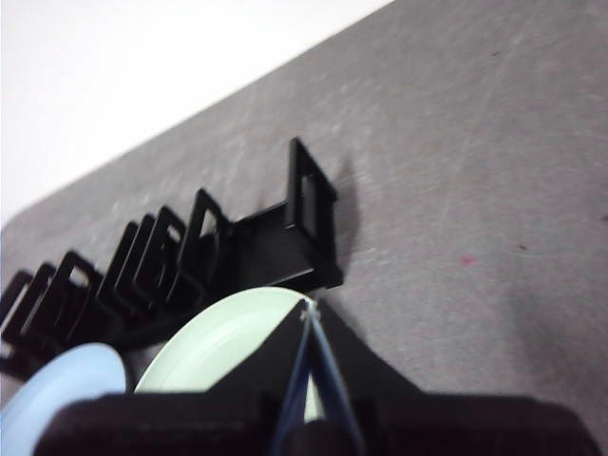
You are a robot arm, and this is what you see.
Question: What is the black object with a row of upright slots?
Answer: A dish rack

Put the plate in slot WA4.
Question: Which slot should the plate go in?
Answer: WA4

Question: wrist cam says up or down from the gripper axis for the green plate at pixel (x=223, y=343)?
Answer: down

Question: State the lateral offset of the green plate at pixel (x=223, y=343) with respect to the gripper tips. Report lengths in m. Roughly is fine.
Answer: left 0.08 m

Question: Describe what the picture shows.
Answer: A gripper is over a pale green plate, with a light blue plate and a black slotted rack nearby on a grey surface.

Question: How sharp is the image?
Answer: The image is somewhat soft and blurry, especially at the gripper in the foreground.

